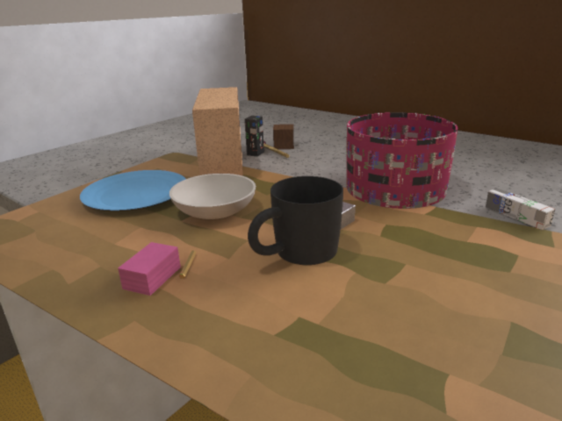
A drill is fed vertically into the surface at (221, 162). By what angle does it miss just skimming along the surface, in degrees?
0 degrees

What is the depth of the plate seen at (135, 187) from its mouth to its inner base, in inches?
0.3 inches

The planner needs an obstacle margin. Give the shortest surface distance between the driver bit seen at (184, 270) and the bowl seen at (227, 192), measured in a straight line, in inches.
2.3 inches

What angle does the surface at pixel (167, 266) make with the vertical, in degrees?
0 degrees

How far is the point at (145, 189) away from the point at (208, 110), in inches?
5.6 inches

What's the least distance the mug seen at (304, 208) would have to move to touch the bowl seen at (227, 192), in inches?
2.5 inches

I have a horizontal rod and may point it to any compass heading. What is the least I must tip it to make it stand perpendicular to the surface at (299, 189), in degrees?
1 degree

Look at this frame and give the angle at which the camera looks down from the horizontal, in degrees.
25 degrees

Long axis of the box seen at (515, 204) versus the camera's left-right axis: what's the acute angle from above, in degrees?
60 degrees

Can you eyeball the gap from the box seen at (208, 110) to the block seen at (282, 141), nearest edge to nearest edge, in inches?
2.2 inches

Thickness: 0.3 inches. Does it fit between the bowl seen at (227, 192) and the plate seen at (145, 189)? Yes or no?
yes

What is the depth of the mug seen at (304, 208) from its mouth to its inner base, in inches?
2.5 inches

